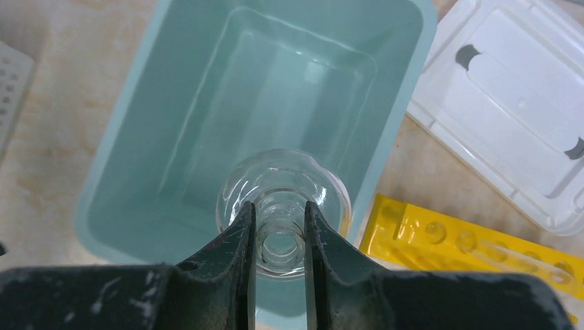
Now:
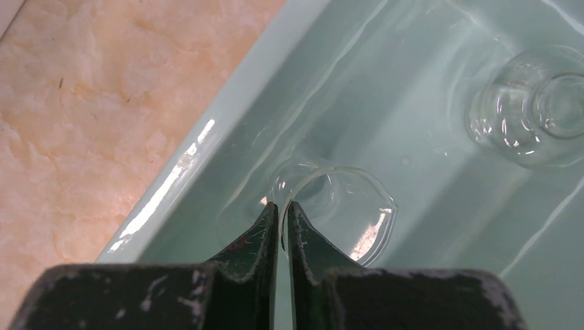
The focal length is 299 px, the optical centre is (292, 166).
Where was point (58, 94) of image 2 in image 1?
[49, 160]
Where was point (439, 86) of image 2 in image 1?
[275, 89]
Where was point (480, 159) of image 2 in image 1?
[314, 124]
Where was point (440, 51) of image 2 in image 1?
[269, 68]
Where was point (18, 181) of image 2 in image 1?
[36, 221]
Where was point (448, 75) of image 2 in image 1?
[279, 81]
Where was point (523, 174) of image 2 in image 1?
[343, 126]
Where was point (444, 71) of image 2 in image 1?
[275, 79]
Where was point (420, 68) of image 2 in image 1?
[260, 81]
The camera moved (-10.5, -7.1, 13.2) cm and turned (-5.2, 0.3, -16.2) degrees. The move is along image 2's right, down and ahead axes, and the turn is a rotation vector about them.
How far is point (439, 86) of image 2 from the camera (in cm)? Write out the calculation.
Same point in image 1: (275, 89)
Lens distortion: small
Corrected for the turn = (275, 89) rotated by (5.2, -0.3, 16.2) degrees = (300, 58)
Shift in x = 300 - 439 = -139 px
Pixels from centre = 300 - 292 = 8 px
Depth = (focal length * move right - pixels from centre * move ahead) / shift = (299 * (-10.5) - 8 * 13.2) / (-139) = (-3139.5 - 105.6) / (-139) = -3245.1 / (-139) = 23.3 cm
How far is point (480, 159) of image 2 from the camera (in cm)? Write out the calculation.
Same point in image 1: (314, 124)
Lens distortion: small
Corrected for the turn = (314, 124) rotated by (5.2, -0.3, 16.2) degrees = (328, 104)
Shift in x = 328 - 480 = -152 px
Pixels from centre = 328 - 292 = 36 px
Depth = (focal length * move right - pixels from centre * move ahead) / shift = (299 * (-10.5) - 36 * 13.2) / (-152) = (-3139.5 - 475.2) / (-152) = -3614.7 / (-152) = 23.8 cm
